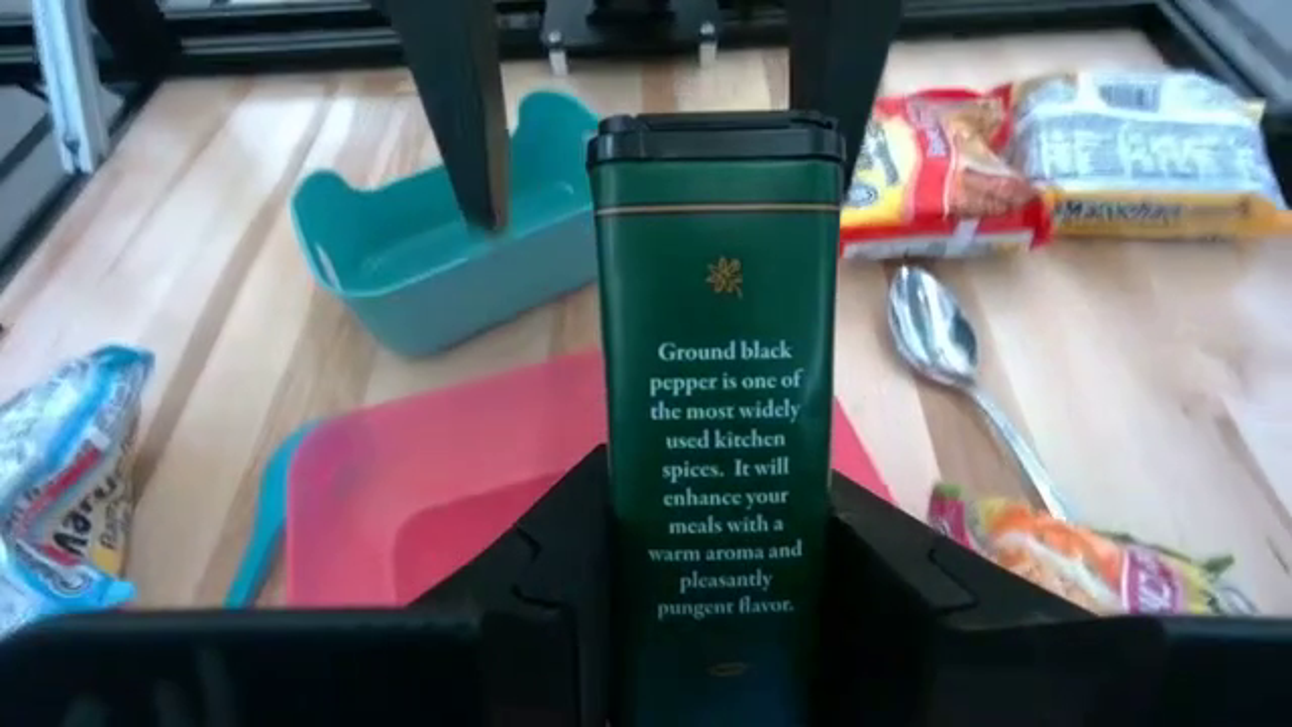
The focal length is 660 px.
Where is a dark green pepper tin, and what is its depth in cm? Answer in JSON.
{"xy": [715, 182], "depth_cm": 7.4}
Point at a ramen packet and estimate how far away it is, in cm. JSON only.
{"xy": [939, 202], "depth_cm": 31.6}
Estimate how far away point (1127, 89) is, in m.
0.365
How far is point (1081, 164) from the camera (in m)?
0.335
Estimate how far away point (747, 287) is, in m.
0.076
